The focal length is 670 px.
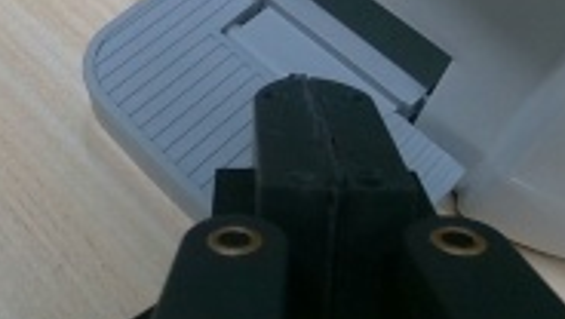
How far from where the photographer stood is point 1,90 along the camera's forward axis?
0.128 meters

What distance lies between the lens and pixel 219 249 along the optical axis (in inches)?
2.60

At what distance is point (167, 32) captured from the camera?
12.5cm

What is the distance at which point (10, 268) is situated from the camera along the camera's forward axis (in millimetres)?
111

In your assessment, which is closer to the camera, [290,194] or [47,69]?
[290,194]

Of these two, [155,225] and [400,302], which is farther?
[155,225]

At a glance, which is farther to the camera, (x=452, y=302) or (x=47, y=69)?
(x=47, y=69)

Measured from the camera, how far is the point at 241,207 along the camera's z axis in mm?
81

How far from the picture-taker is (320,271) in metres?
0.075

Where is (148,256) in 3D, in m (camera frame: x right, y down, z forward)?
(-0.023, 0.016, 0.116)

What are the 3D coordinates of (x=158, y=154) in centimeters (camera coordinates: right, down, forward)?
(-2.1, -0.1, 11.4)

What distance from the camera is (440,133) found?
0.119m

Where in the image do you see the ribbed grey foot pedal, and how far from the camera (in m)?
(173, 84), 0.120 m

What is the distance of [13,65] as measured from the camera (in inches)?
5.18

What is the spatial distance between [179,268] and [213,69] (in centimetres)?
6.6

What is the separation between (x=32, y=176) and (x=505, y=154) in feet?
0.268
